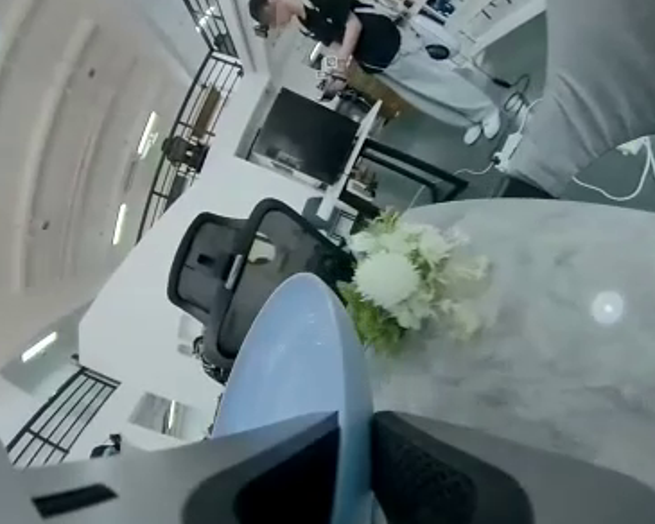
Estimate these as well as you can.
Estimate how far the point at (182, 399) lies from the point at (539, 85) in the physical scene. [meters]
5.41 m.
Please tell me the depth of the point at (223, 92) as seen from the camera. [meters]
4.59 m.
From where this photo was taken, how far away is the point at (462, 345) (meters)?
0.21 m.
